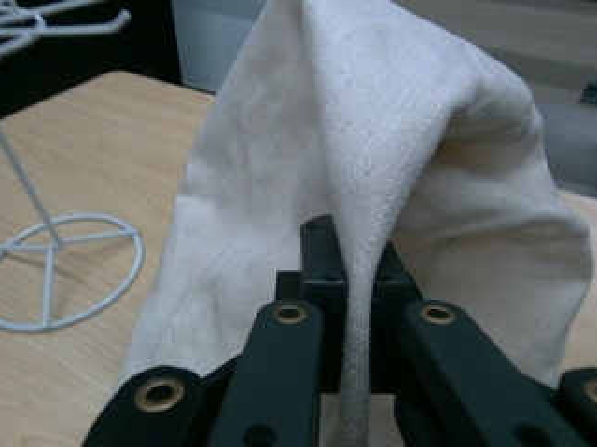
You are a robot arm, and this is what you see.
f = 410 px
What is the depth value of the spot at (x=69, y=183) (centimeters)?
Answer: 45.4 centimeters
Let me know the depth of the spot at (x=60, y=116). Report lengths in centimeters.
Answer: 56.7 centimeters
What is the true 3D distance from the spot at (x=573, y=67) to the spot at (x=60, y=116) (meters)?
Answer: 1.357 meters
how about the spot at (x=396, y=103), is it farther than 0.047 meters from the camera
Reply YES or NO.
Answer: YES
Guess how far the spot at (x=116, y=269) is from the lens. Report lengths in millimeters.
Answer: 362 millimeters
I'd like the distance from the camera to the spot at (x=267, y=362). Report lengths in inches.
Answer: 2.4 inches
